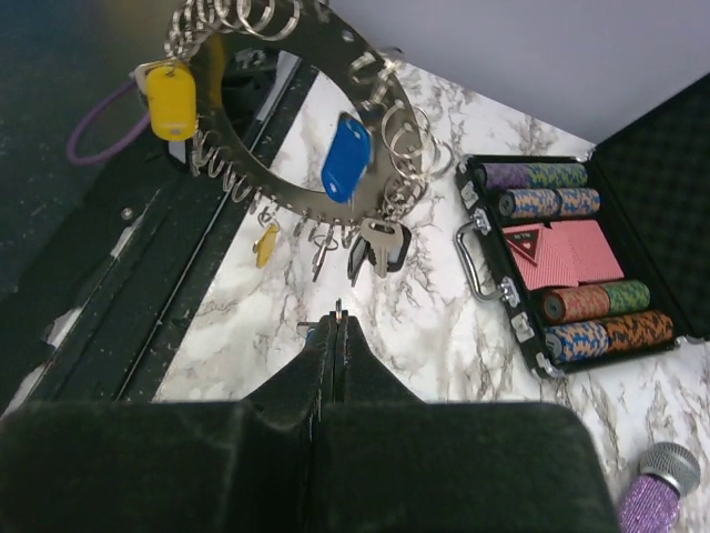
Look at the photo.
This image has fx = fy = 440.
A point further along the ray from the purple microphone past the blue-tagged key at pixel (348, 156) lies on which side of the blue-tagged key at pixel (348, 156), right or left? left
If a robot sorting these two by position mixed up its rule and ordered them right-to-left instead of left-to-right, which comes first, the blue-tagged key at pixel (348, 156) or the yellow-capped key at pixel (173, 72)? the blue-tagged key
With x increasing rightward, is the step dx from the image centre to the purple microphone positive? yes
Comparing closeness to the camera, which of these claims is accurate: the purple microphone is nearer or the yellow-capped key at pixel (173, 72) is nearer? the yellow-capped key is nearer
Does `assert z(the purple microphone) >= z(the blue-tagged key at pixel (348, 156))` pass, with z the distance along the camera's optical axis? yes
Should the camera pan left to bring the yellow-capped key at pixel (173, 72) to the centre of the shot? yes
